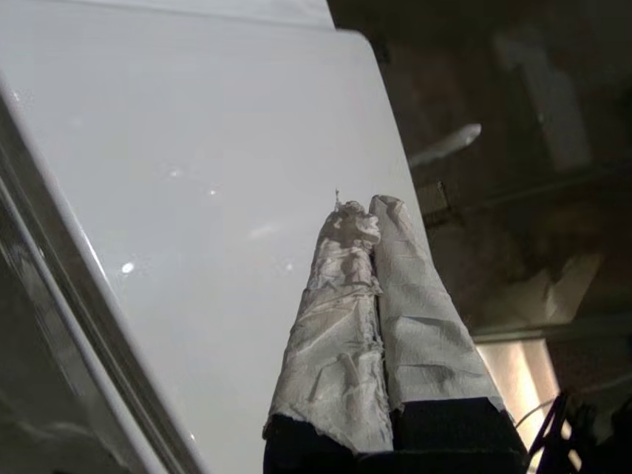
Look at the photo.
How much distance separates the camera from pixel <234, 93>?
Pixel <234, 93> sits about 15.5 in away.
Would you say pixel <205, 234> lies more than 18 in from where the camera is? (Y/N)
N
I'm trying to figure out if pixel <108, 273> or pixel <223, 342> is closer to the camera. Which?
Pixel <108, 273> is nearer.
